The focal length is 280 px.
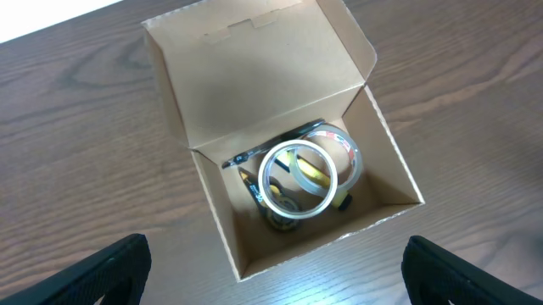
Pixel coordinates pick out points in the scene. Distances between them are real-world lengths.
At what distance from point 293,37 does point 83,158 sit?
319 millimetres

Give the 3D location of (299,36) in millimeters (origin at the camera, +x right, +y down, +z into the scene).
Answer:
(29, -128, 304)

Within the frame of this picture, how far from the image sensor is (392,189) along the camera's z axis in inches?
12.16

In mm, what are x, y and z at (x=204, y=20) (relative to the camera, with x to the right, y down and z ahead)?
(-75, -145, 300)

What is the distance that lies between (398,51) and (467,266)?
398 mm

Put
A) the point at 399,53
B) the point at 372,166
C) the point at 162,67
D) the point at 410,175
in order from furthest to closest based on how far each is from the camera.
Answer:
the point at 399,53 > the point at 372,166 > the point at 162,67 > the point at 410,175

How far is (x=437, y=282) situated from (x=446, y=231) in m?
0.333

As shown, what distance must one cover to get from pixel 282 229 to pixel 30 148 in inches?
14.24

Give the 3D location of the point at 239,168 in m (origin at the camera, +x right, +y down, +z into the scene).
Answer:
(-0.045, 0.020, 0.364)

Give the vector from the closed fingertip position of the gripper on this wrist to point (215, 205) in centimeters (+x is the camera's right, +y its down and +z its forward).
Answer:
(-5.5, 1.8, 17.4)

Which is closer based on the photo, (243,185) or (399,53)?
(243,185)

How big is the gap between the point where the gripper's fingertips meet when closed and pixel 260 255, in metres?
0.266

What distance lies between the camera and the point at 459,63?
397 millimetres

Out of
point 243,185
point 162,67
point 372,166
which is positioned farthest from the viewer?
point 243,185

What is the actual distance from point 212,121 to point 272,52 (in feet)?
0.332

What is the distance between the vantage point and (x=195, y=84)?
0.966 ft

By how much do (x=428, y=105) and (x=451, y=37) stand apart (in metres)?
0.117

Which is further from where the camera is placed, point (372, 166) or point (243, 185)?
point (243, 185)

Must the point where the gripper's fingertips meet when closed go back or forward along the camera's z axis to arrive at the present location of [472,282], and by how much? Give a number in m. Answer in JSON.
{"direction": "back", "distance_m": 0.032}

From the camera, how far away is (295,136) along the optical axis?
0.341 m

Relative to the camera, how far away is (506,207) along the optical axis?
1.170ft

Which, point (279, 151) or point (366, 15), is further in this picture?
point (366, 15)

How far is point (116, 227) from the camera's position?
353mm

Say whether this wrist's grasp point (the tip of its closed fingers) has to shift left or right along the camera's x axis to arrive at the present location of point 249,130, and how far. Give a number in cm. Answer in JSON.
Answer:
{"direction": "left", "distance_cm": 2.4}

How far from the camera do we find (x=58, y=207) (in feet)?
1.176

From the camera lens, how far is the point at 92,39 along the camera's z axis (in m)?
0.409

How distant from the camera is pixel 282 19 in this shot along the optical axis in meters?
0.313
